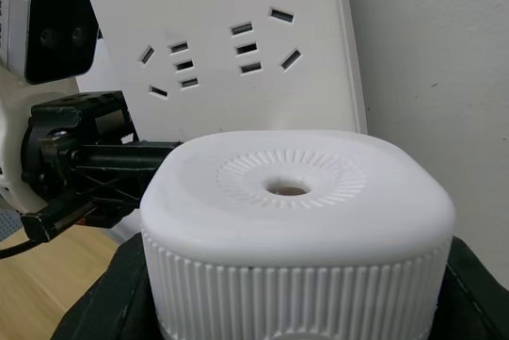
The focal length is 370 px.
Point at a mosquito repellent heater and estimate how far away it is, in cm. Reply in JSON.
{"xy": [297, 242], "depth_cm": 5.7}
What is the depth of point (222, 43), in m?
0.118
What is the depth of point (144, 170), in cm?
12.9
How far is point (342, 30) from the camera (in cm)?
10.8
